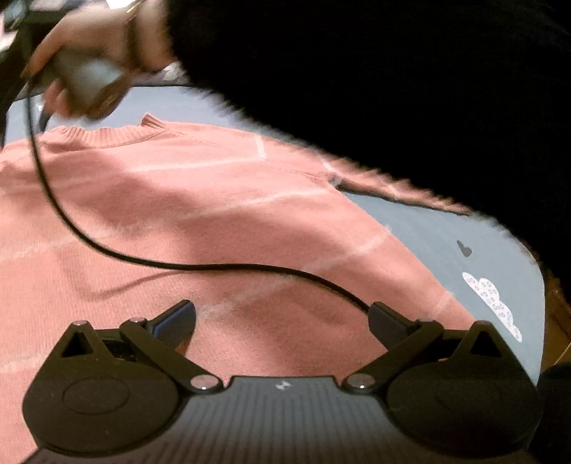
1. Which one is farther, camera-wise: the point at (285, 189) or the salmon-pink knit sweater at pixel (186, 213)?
the point at (285, 189)
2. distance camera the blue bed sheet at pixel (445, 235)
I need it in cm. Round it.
approx. 40 centimeters
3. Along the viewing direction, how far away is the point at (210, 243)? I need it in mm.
approx. 210 millimeters
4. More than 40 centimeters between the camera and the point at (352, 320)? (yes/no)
no
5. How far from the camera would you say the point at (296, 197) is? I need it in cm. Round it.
approx. 30 centimeters
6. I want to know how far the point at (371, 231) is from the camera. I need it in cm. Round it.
approx. 29 centimeters
